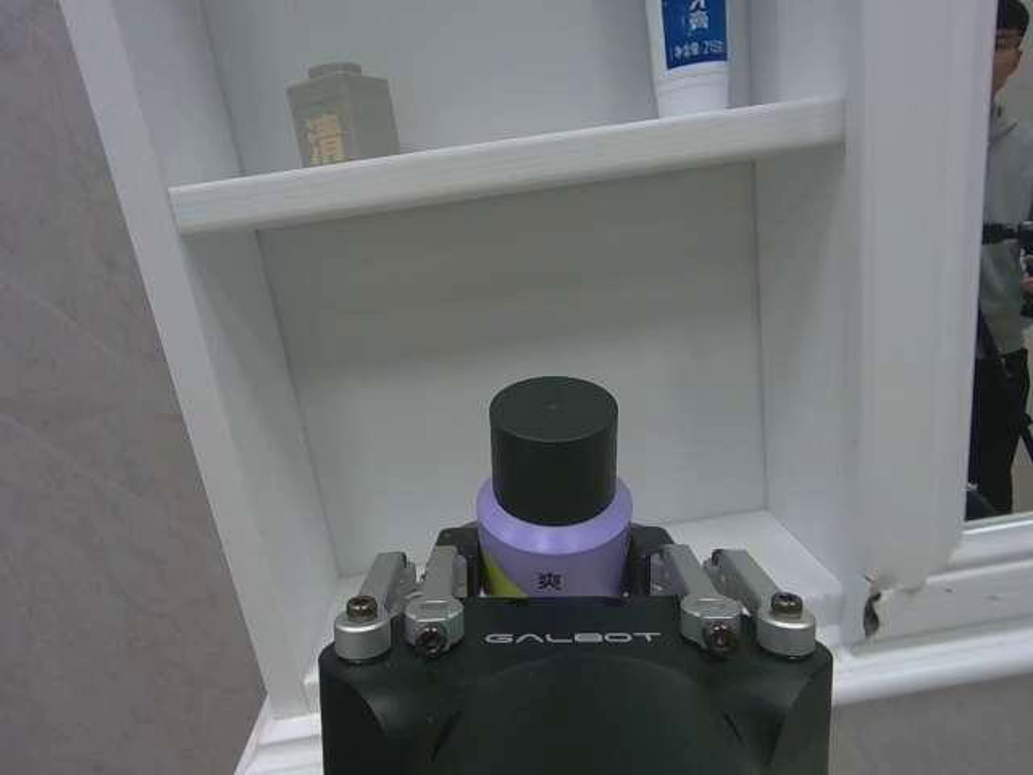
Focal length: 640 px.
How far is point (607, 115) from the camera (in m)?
0.318
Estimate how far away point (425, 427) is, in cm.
36.6
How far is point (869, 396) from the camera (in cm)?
26.0
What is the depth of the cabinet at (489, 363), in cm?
25.7
